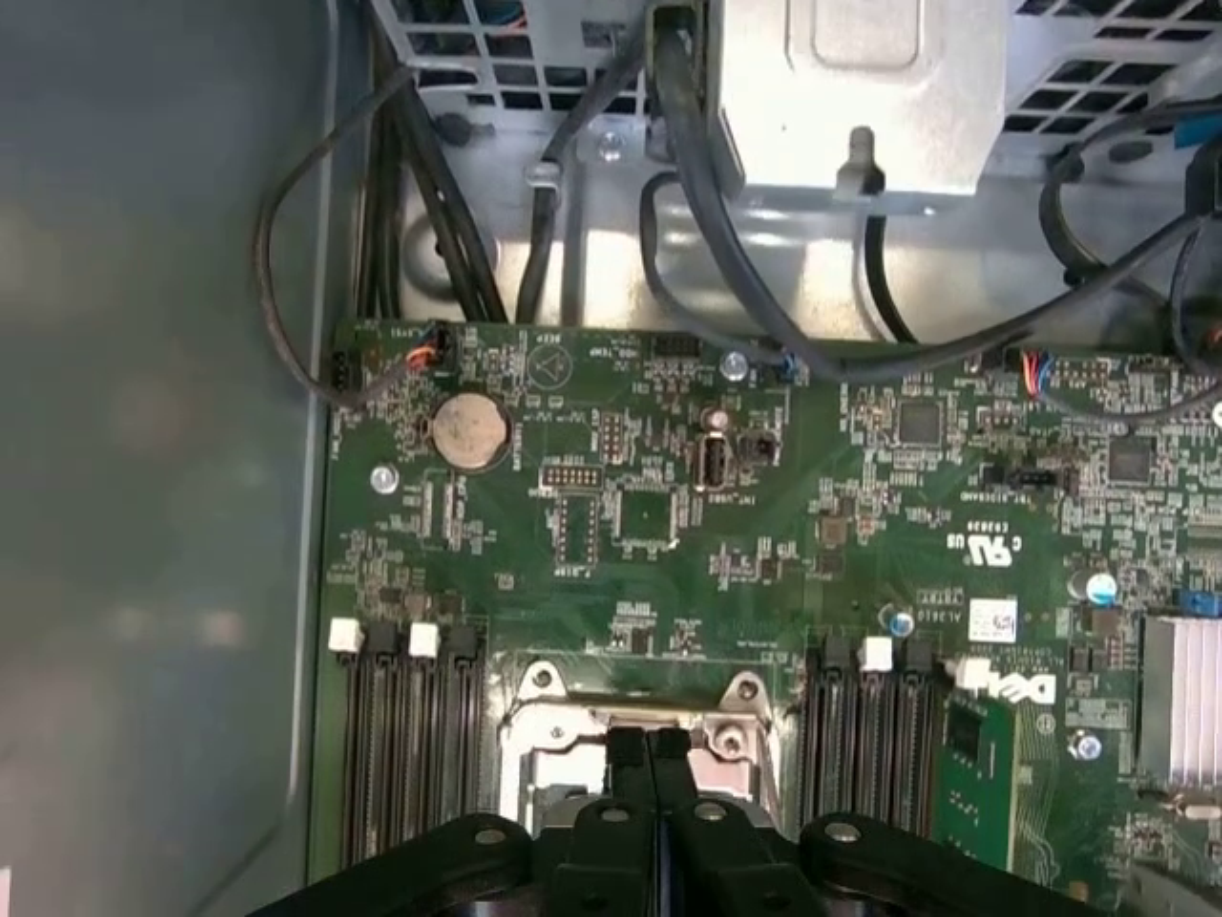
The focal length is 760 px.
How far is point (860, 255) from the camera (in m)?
0.22
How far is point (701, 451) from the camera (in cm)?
19.6
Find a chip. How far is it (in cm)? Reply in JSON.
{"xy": [919, 415], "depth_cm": 20.7}
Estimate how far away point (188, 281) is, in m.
0.14
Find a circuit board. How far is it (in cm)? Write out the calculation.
Position in the image: (655, 516)
Opposite edges: (320, 598), (1141, 630)
Size in the image = √((1141 - 320)² + (630 - 598)²) = 822 px
True size ≈ 22.5 cm
Distance from the camera = focal length × true size / size in the image = 760 × 22.5 / 822 = 20.8 cm
